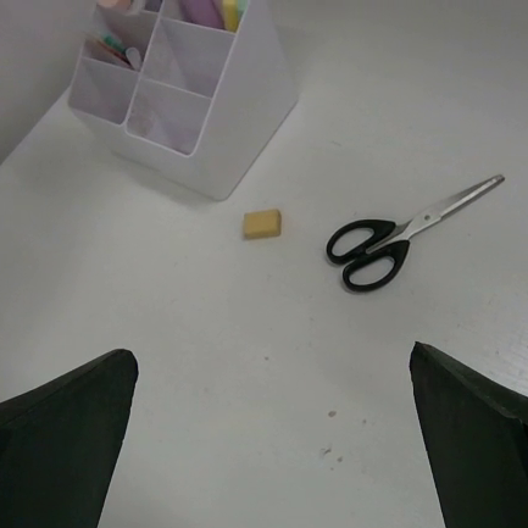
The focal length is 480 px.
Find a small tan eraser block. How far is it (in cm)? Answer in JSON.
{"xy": [260, 224], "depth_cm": 43.3}
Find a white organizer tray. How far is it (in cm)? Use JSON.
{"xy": [242, 88], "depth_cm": 41.6}
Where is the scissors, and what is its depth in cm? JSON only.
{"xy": [388, 243], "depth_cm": 39.8}
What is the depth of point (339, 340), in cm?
37.9
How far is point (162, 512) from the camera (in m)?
0.365
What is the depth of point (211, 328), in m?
0.417
